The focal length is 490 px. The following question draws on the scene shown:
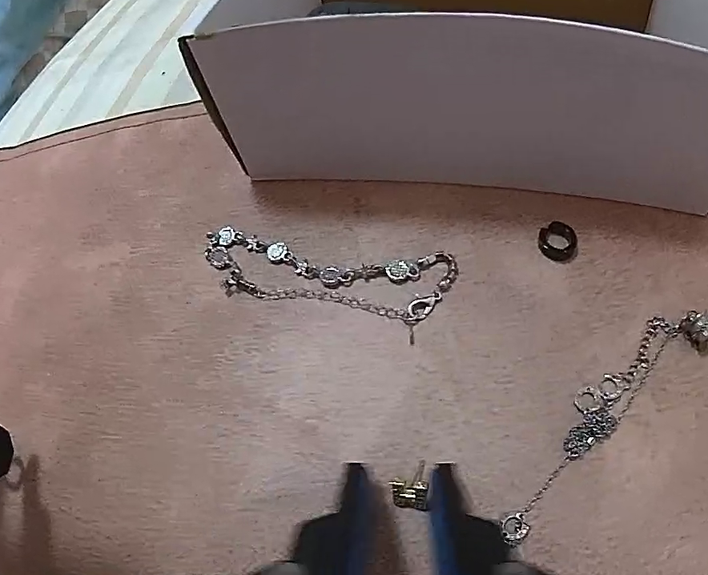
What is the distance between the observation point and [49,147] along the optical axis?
0.810 feet

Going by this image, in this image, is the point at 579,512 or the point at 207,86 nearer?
the point at 579,512

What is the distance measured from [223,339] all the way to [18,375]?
0.324ft

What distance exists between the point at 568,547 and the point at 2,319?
0.240 m

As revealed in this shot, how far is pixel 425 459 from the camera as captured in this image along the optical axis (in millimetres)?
128

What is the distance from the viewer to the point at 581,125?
13.6cm

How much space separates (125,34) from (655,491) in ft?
1.332

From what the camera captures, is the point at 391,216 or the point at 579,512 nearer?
the point at 579,512

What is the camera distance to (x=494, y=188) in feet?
0.559

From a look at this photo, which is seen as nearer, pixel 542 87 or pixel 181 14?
pixel 542 87

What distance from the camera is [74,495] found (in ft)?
0.454

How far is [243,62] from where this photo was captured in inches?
5.40

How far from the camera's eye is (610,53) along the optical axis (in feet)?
0.359

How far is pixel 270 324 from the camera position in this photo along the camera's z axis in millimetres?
157

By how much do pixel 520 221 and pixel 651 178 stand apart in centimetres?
5.0

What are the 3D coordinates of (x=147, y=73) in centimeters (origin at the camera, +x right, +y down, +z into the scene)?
(-12.5, -13.2, 26.1)

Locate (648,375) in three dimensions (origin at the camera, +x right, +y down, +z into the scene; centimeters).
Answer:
(8.8, 2.4, 12.7)

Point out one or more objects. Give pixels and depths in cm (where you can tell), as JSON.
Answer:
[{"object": "silver charm bracelet", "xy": [322, 276]}, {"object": "pendant", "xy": [621, 396], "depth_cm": 12.6}, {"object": "white cardboard box", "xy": [481, 122], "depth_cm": 14.4}, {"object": "small gold earring", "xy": [409, 491], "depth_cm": 12.3}, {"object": "thick black ring", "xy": [557, 239]}]
